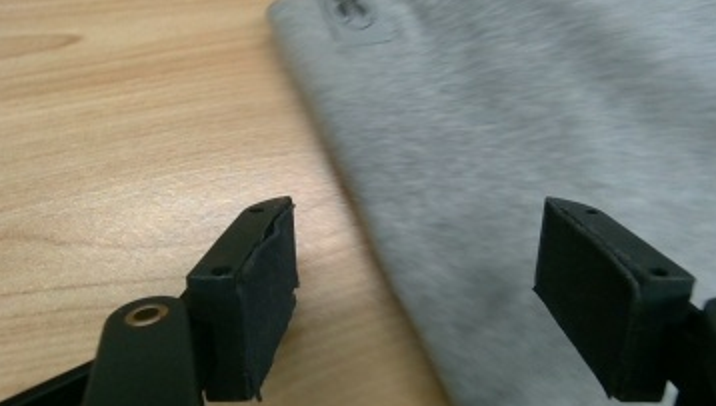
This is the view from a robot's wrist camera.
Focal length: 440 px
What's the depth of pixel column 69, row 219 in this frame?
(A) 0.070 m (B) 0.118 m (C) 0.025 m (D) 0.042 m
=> B
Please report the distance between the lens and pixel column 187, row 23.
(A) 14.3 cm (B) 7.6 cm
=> A
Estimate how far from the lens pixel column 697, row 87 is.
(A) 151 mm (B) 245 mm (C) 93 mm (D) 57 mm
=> A
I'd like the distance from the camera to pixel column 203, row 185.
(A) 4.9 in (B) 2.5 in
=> A
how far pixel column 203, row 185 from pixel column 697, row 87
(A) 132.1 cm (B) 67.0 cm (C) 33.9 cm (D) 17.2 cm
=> D
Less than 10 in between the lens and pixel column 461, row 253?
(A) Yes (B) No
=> A
